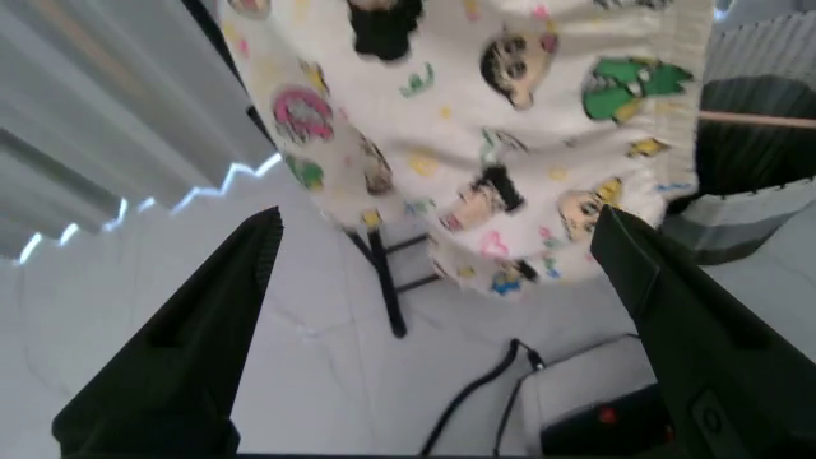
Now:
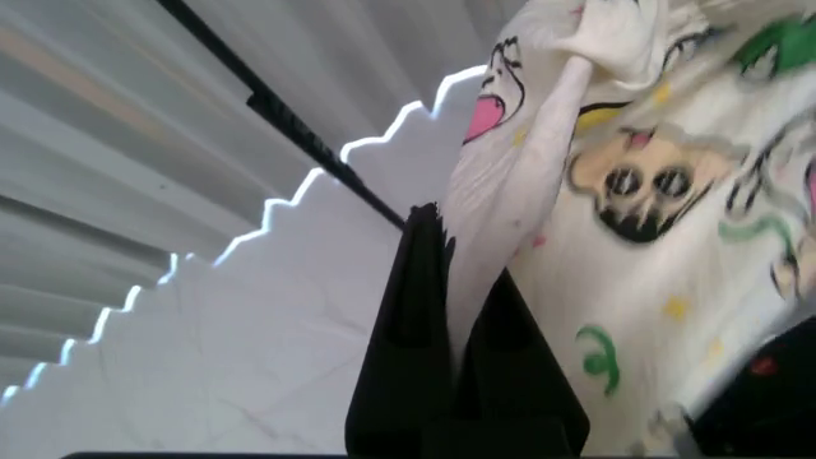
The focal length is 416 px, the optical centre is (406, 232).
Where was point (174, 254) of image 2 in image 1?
[124, 201]
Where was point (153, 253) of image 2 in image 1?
[101, 196]
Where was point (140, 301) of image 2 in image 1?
[80, 241]
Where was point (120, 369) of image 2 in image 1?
[43, 303]
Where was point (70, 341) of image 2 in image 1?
out of view
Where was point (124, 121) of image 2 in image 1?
[112, 70]
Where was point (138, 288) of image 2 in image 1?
[76, 227]
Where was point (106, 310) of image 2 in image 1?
[38, 237]
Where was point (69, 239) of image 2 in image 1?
[22, 164]
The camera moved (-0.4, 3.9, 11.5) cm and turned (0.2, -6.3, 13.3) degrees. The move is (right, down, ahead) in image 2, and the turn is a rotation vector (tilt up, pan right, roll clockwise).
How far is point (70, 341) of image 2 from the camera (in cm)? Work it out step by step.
Match in image 1: out of view, so can't triangulate
Estimated depth ~ 174.7 cm
